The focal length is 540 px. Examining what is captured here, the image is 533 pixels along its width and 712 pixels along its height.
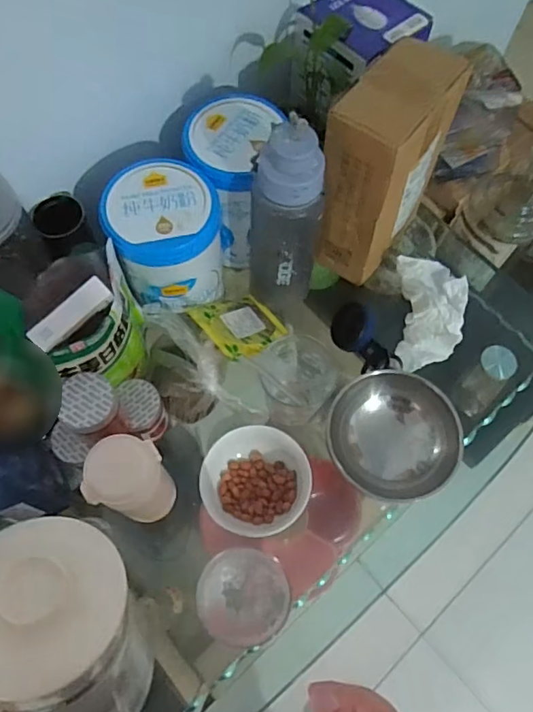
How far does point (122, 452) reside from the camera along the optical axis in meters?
0.494

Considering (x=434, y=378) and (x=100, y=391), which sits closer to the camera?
(x=100, y=391)

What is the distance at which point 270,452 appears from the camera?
659 mm

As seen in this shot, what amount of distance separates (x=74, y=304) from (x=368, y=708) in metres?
0.397

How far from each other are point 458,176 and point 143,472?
75.0 cm

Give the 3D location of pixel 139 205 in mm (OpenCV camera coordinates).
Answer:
(-138, -163, 587)

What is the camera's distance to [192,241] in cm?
58.3

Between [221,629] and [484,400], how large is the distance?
51.1 centimetres

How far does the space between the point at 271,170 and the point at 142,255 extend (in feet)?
0.537

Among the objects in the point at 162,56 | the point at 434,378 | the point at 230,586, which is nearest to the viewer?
the point at 230,586

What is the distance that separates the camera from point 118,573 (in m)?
0.400

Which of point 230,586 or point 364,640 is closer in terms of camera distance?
point 230,586

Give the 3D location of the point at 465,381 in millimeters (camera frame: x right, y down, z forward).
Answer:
(305, 39, 832)

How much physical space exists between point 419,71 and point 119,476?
496 millimetres

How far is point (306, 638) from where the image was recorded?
1004 mm

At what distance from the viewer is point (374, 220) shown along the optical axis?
2.107ft

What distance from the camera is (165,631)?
89.7 centimetres

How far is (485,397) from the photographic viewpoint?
31.69 inches

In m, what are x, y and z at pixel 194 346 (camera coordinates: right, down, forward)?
(-0.085, -0.012, 0.635)

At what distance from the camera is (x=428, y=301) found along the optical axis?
73.5 centimetres

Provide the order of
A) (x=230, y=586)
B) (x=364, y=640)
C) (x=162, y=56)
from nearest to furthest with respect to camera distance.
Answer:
(x=230, y=586) → (x=162, y=56) → (x=364, y=640)

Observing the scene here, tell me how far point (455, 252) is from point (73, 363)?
73.8cm

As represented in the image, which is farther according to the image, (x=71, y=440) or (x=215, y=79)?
(x=215, y=79)
